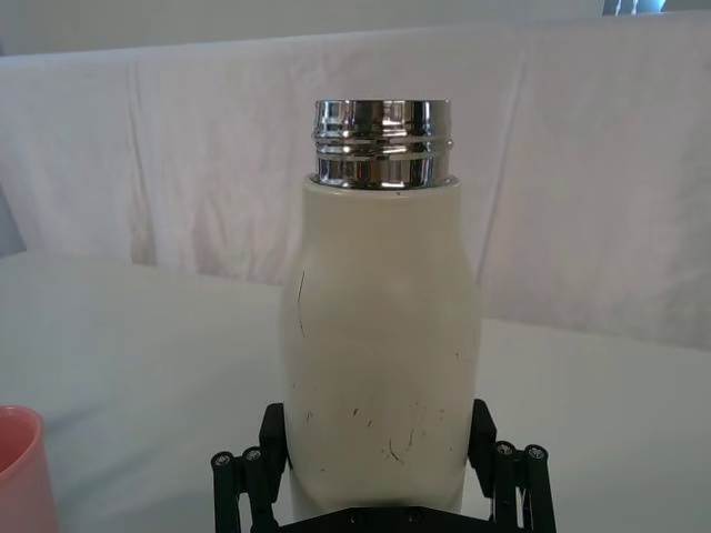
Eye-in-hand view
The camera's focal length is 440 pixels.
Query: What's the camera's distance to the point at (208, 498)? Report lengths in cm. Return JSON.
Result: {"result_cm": 26.6}
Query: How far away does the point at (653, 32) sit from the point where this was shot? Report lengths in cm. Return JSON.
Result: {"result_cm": 40.6}
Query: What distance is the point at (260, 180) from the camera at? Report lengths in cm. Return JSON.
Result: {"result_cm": 60.9}
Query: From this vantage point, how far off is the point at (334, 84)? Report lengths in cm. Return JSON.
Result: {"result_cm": 52.5}
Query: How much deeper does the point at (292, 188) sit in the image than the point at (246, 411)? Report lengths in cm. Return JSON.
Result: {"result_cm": 25.0}
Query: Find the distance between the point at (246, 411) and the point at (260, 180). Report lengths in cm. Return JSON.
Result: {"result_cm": 35.9}
